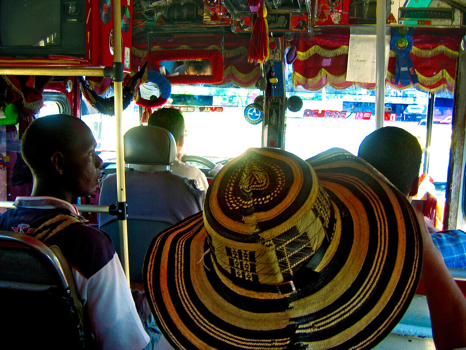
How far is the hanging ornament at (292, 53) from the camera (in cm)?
419.3
